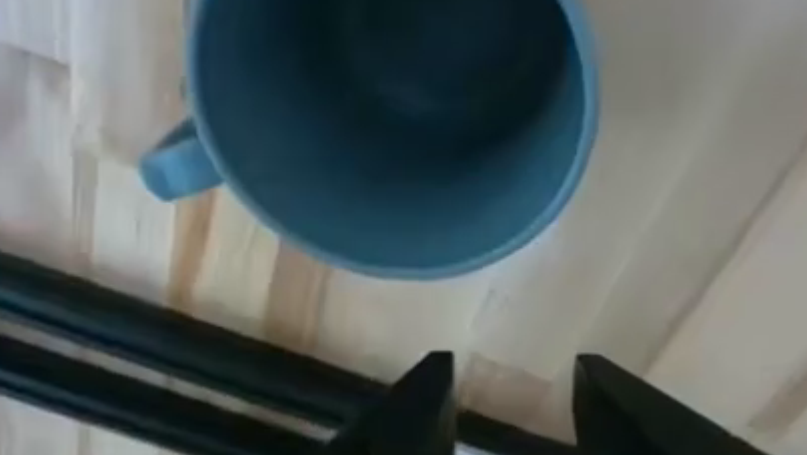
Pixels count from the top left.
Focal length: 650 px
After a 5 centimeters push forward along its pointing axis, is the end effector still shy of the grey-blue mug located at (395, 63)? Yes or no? Yes.
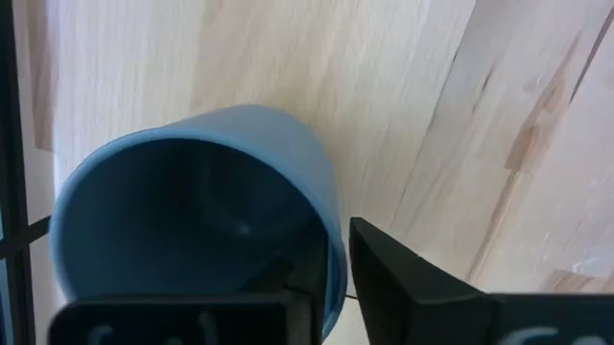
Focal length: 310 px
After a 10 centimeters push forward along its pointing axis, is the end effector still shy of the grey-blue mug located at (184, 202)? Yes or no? No.
